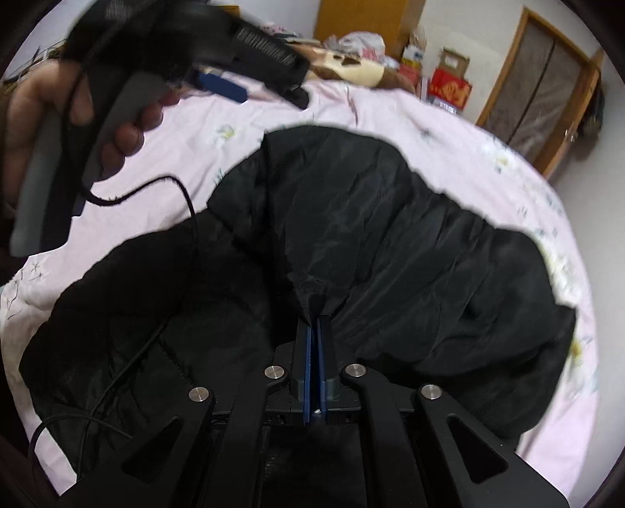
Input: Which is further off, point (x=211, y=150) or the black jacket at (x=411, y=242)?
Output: Point (x=211, y=150)
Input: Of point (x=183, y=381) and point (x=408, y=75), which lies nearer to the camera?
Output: Point (x=183, y=381)
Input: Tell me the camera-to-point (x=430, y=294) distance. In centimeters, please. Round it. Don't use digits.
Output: Eighteen centimetres
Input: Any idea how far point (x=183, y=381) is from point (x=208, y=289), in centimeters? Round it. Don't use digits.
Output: Eight centimetres
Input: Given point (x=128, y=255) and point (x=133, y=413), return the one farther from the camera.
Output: Point (x=128, y=255)
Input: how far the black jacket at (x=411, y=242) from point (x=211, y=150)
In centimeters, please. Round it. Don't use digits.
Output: Thirty-five centimetres
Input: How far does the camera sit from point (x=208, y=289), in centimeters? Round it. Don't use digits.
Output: Nineteen centimetres
